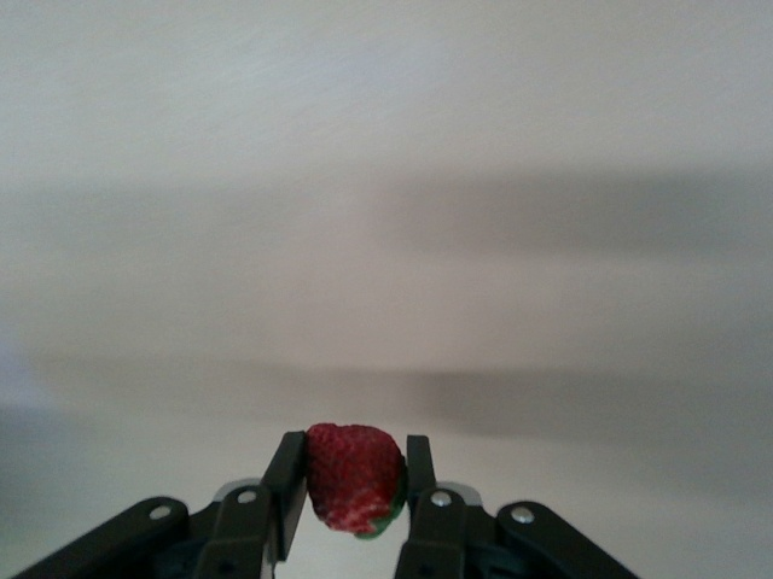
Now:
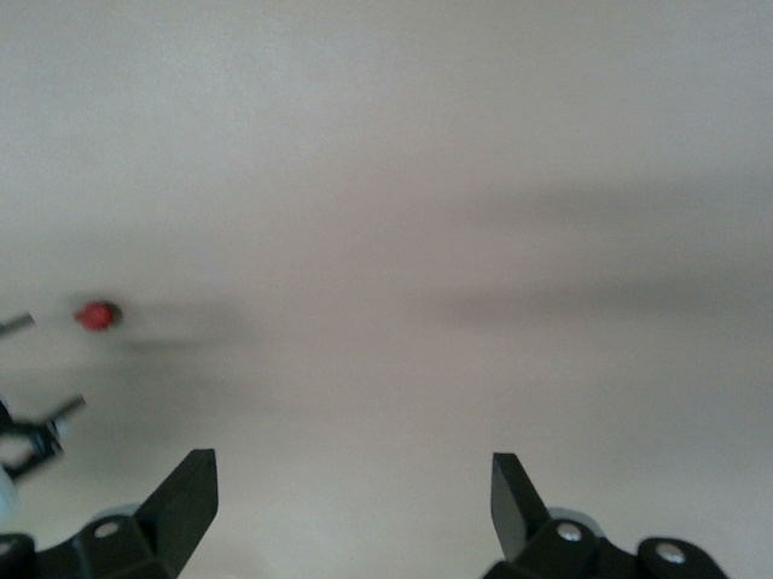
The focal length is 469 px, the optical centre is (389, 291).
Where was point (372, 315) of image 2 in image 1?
[479, 475]
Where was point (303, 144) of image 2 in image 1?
[381, 115]
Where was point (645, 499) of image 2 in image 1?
out of view
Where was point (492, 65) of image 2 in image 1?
out of view
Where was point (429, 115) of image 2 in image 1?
[700, 64]
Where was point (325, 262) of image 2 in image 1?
[397, 367]
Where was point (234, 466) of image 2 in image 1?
out of view
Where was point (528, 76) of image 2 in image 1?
out of view
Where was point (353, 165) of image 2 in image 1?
[488, 173]
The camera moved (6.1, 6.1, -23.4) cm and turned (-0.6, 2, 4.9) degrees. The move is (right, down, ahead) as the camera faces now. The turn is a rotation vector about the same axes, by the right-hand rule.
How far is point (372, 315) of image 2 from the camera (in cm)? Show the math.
Match in image 1: (479, 475)
Lens distortion: small
Corrected for the turn = (479, 475) rotated by (0.6, -2, -4.9) degrees = (477, 461)
Parallax in y = 461 − 315 = 146 px
Pixels from centre = 461 − 291 = 170 px
Depth = (focal length × move down − pixels from centre × move ahead) ÷ parallax = (469 × 6.1 − 170 × (-23.4)) ÷ 146 = (2860.9 − (-3978)) ÷ 146 = 6838.9 ÷ 146 = 46.8 cm
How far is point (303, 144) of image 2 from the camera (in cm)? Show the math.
Match in image 1: (381, 115)
Lens distortion: small
Corrected for the turn = (381, 115) rotated by (0.6, -2, -4.9) degrees = (349, 111)
Parallax in x = 349 − 303 = 46 px
Pixels from centre = 349 − 389 = -40 px
Depth = (focal length × move right − pixels from centre × move ahead) ÷ parallax = (469 × 6.1 − (-40) × (-23.4)) ÷ 46 = (2860.9 − 936) ÷ 46 = 1924.9 ÷ 46 = 41.8 cm
